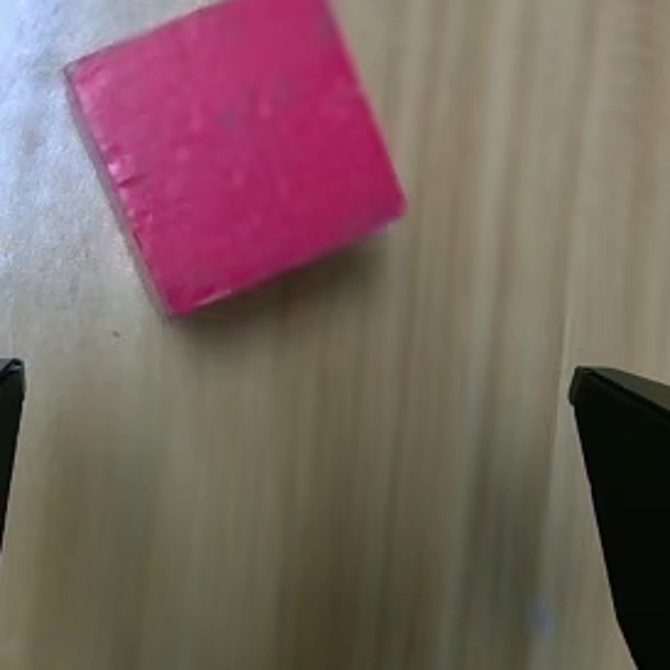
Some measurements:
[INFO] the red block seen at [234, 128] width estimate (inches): 1.5
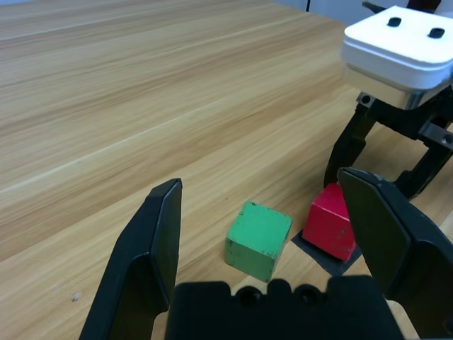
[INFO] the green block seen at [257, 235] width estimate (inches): 1.5
